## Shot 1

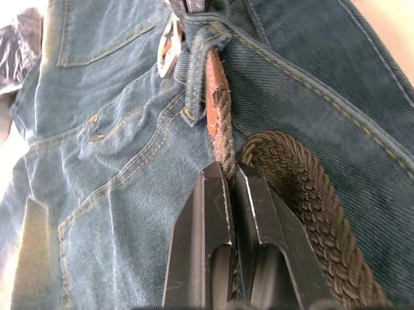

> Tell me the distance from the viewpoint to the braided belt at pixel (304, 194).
roughly 9 cm
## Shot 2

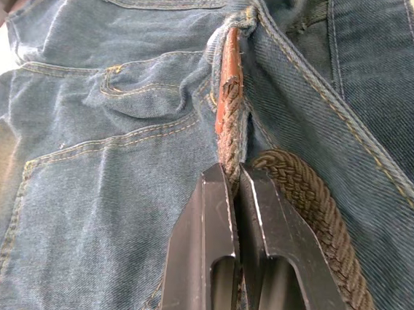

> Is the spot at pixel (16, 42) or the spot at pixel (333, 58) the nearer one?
the spot at pixel (333, 58)
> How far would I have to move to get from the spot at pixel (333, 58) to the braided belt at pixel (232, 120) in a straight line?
roughly 8 cm
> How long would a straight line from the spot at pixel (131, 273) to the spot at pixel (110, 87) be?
roughly 13 cm
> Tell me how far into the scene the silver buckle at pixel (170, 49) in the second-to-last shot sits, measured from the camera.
roughly 15 cm
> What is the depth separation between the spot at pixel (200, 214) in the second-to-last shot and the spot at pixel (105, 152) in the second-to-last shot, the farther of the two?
roughly 13 cm
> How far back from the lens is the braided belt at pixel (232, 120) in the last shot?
roughly 9 cm
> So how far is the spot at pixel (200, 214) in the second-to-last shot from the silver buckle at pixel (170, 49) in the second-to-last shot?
roughly 11 cm
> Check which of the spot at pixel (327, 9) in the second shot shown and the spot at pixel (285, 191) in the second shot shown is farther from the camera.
the spot at pixel (327, 9) in the second shot shown
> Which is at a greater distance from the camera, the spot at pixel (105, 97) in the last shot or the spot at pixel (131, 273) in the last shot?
the spot at pixel (105, 97) in the last shot
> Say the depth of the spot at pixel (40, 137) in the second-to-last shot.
roughly 26 cm
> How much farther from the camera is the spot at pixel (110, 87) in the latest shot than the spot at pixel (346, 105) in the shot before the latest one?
11 cm
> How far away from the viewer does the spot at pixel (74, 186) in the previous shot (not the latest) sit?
roughly 21 cm
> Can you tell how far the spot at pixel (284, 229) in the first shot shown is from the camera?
roughly 6 cm
